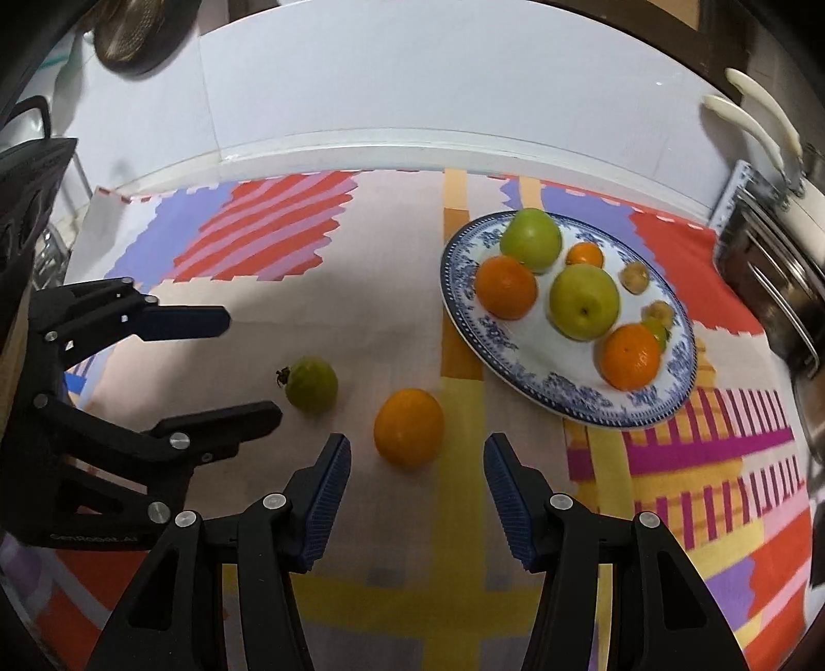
the blue-patterned plate at [551, 369]/the orange at [408, 432] farther from lens - The blue-patterned plate
